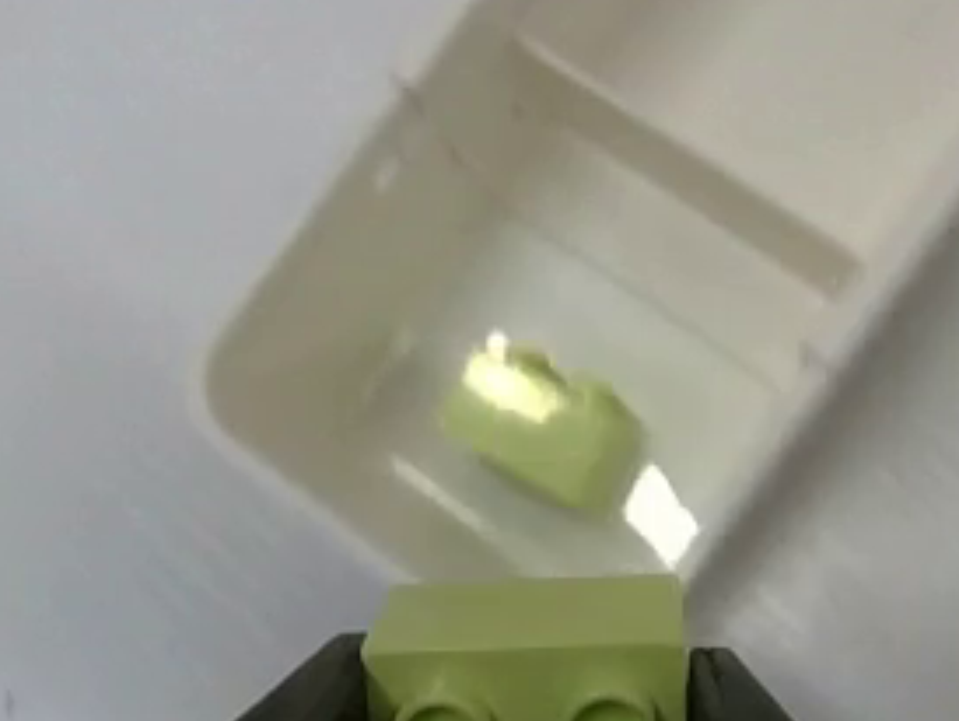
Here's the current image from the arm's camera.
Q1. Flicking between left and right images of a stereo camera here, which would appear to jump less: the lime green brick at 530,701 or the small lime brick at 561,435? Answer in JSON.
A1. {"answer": "the small lime brick"}

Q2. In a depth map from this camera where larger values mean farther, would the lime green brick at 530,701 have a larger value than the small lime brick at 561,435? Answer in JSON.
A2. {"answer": "no"}

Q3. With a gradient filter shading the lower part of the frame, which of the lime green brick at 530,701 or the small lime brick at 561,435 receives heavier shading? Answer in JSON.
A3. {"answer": "the lime green brick"}

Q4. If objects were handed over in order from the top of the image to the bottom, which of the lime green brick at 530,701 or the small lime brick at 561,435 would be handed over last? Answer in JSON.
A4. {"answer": "the lime green brick"}

